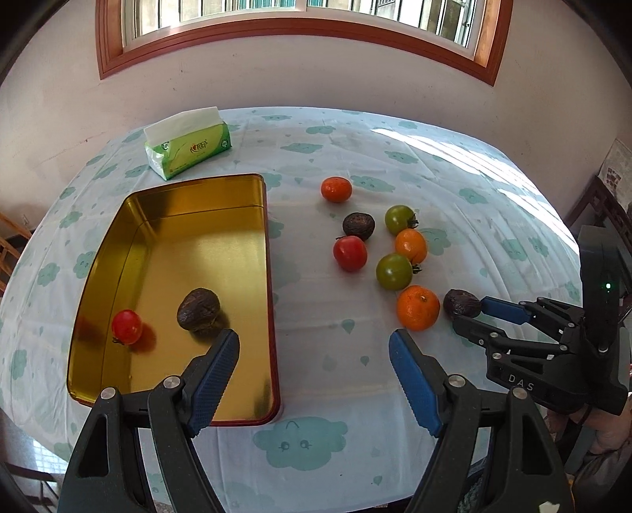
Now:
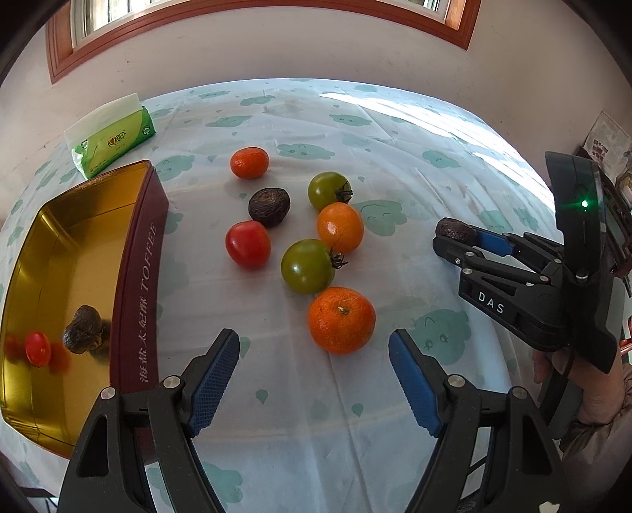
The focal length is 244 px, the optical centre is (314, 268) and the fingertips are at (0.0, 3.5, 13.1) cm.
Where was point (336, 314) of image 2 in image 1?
[420, 301]
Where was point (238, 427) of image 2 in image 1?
[347, 385]
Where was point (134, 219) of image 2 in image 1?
[264, 222]
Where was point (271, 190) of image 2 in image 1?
[361, 215]
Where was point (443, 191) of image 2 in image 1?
[475, 223]
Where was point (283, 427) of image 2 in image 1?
[380, 383]
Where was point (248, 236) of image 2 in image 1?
[353, 247]
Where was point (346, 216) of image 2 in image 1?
[417, 239]
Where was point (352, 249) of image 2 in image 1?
[419, 262]
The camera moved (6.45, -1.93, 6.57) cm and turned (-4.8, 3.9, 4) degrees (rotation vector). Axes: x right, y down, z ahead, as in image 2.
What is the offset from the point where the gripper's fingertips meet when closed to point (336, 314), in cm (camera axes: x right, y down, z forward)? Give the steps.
In image 1: (420, 301)
Lens distortion: too large to triangulate
Depth by eye: about 13.1 cm
Right of the camera = (x - centre x) * depth / focal length = (336 - 314) * 13.1 / 244 = 1.2 cm
Down from the camera = (y - centre y) * depth / focal length = (314 - 268) * 13.1 / 244 = 2.5 cm
From the fingertips = (right, down, depth) - fingertips = (1.2, 2.5, 13.1) - (0.0, 3.5, 13.1) = (1.2, -1.0, 0.0) cm
If I closed now, would that point be between the fingertips? yes
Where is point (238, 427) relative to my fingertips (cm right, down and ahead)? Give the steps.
In image 1: (347, 385)
Lens distortion: too large to triangulate
Depth by eye: about 11.8 cm
Right of the camera: about -4.5 cm
Down from the camera: about 9.5 cm
From the fingertips = (right, down, depth) - fingertips = (-4.5, 9.5, 11.8) - (0.0, 3.5, 13.1) = (-4.5, 6.0, -1.3) cm
If I closed now, would that point be between the fingertips? no
